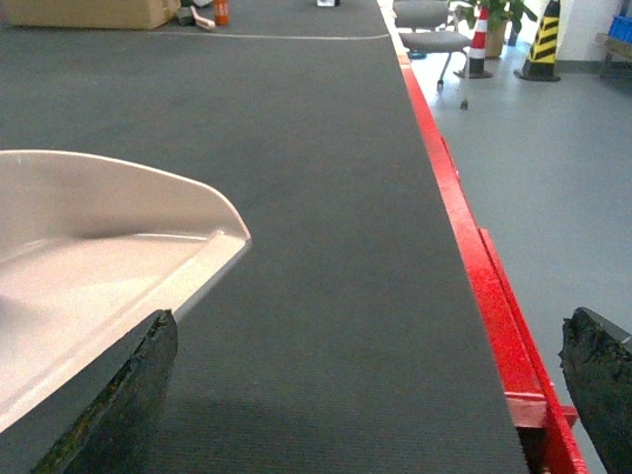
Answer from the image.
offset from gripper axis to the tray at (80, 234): left by 16.9 cm, down by 9.0 cm
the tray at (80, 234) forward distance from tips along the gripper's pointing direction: 17.9 cm
